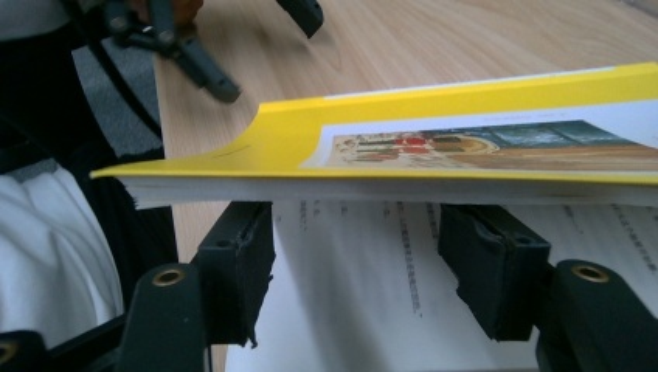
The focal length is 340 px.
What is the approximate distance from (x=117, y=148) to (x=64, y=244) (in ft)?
3.506

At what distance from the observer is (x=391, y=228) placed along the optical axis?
16.1 centimetres

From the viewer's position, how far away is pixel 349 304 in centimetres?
14.5

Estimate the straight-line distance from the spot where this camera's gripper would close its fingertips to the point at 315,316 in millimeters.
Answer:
60

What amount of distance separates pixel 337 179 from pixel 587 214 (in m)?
0.145

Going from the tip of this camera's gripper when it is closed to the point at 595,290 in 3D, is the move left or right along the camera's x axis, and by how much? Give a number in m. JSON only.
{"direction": "right", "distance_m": 0.037}

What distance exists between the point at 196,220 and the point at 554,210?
178 mm

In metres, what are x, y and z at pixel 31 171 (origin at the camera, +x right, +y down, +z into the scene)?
(-1.060, -0.052, 1.197)

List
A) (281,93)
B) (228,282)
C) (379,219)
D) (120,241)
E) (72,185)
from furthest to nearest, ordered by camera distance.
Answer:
(72,185) → (120,241) → (281,93) → (379,219) → (228,282)

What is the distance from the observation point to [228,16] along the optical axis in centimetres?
29.0

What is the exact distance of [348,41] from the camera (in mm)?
250

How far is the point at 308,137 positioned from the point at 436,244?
79 mm

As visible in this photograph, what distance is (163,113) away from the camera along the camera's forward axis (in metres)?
0.228

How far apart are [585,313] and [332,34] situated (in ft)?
0.814

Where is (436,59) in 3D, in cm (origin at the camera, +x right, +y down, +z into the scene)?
(7.3, -8.5, 22.7)

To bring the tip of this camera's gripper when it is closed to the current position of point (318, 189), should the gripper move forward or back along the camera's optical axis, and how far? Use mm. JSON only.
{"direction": "back", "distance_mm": 34}

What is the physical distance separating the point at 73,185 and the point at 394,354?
0.978 feet

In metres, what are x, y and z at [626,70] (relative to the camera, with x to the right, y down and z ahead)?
(0.173, -0.067, 0.195)

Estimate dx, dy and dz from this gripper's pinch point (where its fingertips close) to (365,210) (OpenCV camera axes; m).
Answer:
(0.010, 0.006, 0.056)

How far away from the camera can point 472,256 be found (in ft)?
0.253

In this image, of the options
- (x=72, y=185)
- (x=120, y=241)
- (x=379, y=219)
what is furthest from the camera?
(x=72, y=185)

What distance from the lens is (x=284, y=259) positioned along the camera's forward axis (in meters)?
0.159

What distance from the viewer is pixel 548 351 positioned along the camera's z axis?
6.4 cm

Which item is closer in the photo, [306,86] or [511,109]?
[511,109]

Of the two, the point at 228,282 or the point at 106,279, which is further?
the point at 106,279

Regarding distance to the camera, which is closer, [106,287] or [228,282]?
[228,282]

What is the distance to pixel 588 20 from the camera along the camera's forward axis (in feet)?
0.754
